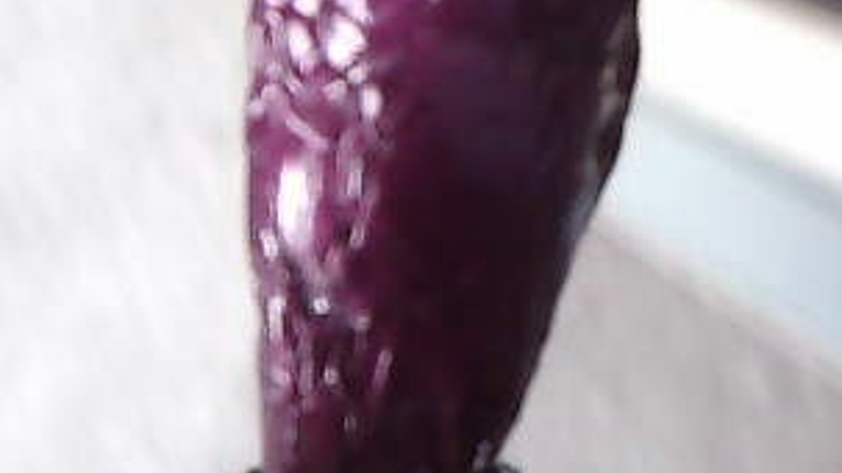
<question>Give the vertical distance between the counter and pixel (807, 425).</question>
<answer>0.0 cm</answer>
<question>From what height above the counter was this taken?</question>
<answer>20.7 cm</answer>
